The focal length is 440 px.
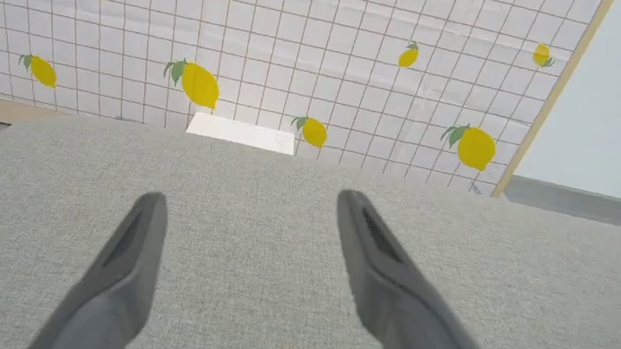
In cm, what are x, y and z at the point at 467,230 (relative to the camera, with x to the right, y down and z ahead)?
(12.2, 4.4, 37.3)

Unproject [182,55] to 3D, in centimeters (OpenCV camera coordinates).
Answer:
(-24.0, -22.4, 80.3)

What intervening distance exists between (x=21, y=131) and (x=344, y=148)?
0.64 meters

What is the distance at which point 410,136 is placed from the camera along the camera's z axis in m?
0.90

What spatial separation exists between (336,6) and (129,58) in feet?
1.29

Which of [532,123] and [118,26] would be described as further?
[532,123]

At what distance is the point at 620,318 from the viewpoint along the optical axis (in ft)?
1.06

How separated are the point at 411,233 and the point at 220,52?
58.1 centimetres

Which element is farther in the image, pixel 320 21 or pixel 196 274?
pixel 320 21

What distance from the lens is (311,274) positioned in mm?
279

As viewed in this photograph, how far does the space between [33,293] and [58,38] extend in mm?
725

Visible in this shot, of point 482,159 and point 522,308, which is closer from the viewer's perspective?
point 522,308

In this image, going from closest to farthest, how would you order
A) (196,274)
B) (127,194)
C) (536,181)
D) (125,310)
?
(125,310) < (196,274) < (127,194) < (536,181)

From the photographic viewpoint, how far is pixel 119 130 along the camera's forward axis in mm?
385

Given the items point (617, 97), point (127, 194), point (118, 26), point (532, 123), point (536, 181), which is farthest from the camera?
point (536, 181)

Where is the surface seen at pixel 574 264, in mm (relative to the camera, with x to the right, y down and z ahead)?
(201, 69, 372)

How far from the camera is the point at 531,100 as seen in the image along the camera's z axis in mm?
866

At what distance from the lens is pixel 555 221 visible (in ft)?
1.43

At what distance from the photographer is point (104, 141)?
0.35m

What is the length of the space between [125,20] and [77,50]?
120mm

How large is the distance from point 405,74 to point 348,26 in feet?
0.46

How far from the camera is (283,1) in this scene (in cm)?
76.1

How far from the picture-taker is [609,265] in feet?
1.27
